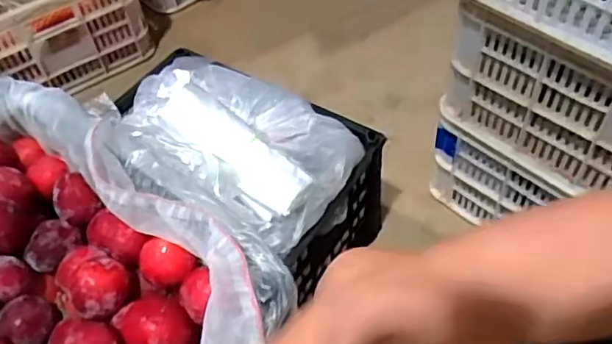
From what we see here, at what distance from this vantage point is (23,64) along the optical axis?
1.25 meters

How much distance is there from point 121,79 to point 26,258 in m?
0.93

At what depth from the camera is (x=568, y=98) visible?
77.1cm

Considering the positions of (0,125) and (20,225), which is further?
(0,125)

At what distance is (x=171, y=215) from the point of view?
1.676 ft

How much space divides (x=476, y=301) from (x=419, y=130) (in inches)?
38.57

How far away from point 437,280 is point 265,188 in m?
0.55

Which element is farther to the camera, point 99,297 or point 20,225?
point 20,225

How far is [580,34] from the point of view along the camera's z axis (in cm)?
68.8

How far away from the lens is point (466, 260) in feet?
1.17

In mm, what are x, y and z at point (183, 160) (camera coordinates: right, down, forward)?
(-166, -15, 794)

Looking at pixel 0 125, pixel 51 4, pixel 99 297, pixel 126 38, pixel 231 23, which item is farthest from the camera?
pixel 231 23

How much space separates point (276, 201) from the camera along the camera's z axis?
0.87 meters

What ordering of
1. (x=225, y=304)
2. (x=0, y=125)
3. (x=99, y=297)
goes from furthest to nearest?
(x=0, y=125)
(x=99, y=297)
(x=225, y=304)

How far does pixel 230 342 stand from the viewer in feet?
1.46

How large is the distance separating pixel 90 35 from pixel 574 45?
3.318 feet

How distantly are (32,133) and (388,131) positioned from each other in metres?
0.84

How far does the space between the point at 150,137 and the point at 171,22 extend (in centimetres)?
80.3

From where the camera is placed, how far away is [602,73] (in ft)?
2.29

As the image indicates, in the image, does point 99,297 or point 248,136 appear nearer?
point 99,297

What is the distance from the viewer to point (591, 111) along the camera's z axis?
758 mm

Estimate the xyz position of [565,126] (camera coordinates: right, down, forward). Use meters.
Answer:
(0.355, -0.062, 0.803)

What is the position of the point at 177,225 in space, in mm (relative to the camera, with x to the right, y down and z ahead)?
(-112, 47, 511)
